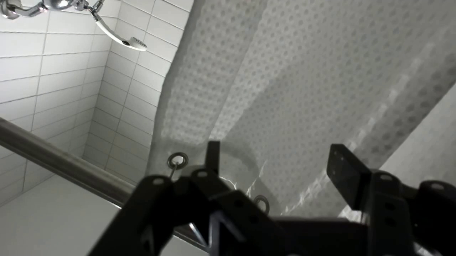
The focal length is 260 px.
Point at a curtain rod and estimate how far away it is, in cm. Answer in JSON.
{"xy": [64, 156], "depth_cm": 27.9}
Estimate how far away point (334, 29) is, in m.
0.210
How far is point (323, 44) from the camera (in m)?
0.216
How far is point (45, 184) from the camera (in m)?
1.172
